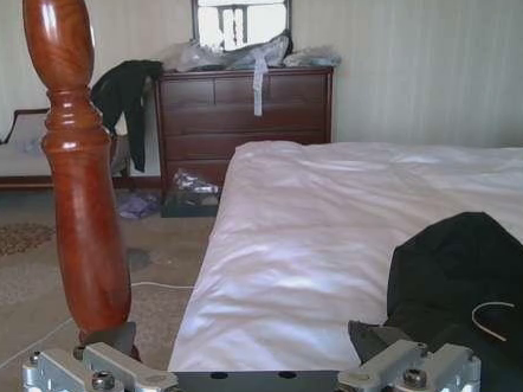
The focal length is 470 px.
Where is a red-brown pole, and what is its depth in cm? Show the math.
Pixel: (57, 21)
Edge pixels: (45, 137), (103, 128)
Size in pixels = √((103 - 45)² + (137 - 128)²) = 59 px
Real size ≈ 7.2 cm
Depth = focal length · real size / size in pixels = 470 · 7.2 / 59 = 57.4 cm
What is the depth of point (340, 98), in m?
3.484
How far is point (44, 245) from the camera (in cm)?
259.2
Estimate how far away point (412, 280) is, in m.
0.537
